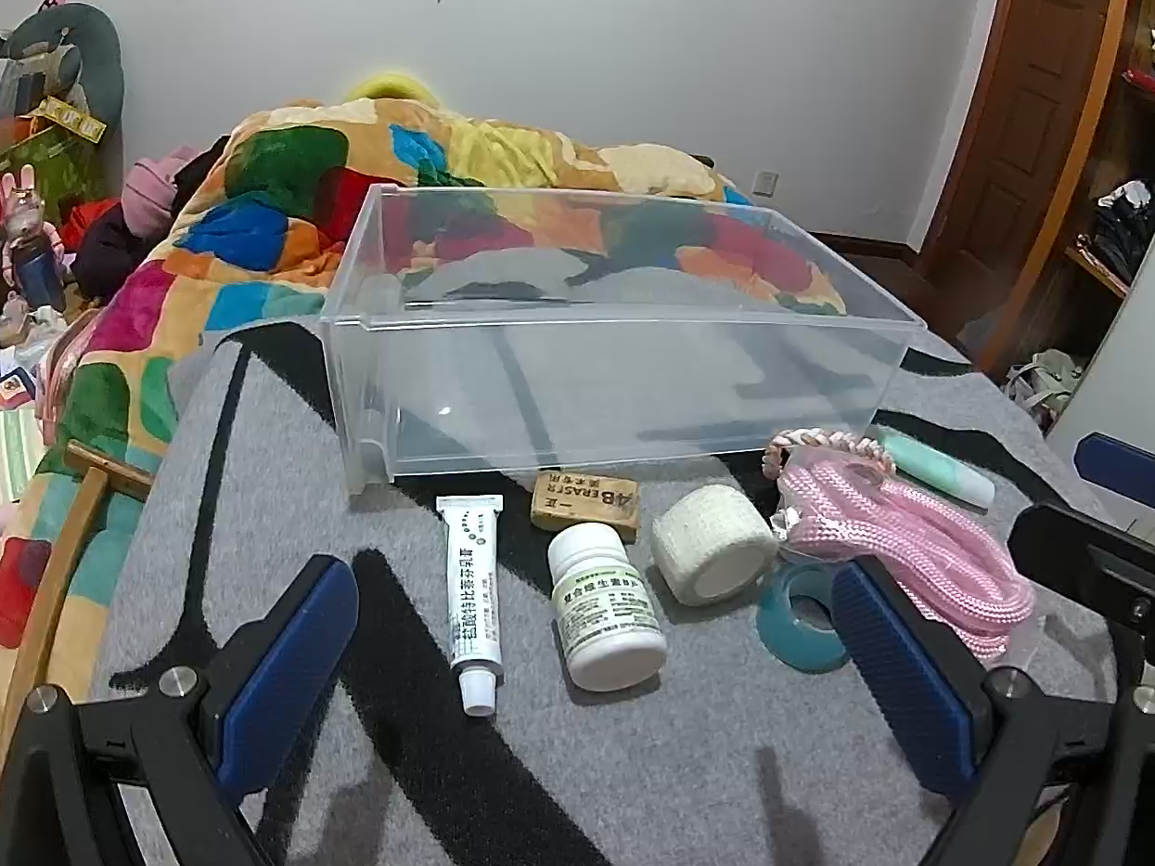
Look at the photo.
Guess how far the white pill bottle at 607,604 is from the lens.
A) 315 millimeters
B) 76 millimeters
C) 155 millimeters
C
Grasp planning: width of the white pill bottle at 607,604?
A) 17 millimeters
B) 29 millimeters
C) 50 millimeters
B
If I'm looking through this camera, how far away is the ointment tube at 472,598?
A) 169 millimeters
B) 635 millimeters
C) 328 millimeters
A
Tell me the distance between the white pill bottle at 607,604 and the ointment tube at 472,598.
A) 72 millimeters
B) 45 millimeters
B
